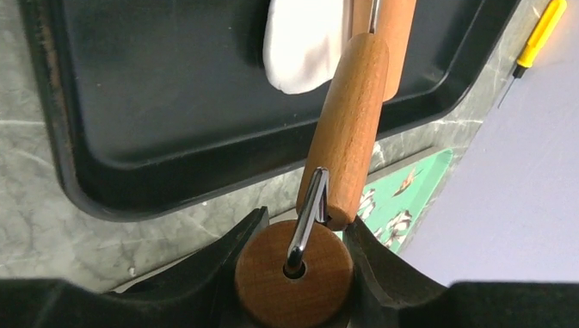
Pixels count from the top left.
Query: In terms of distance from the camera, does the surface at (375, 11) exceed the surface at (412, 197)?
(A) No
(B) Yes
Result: (A) No
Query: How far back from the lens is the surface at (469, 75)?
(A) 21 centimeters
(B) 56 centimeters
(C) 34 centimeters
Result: (C) 34 centimeters
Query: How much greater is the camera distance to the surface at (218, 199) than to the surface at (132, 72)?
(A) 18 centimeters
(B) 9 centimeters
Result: (B) 9 centimeters
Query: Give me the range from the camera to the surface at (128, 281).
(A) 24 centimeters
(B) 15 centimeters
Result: (A) 24 centimeters
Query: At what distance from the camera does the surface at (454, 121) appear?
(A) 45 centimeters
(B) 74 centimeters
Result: (A) 45 centimeters
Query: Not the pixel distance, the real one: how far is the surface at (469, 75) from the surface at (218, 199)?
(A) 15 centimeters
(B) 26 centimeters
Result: (B) 26 centimeters
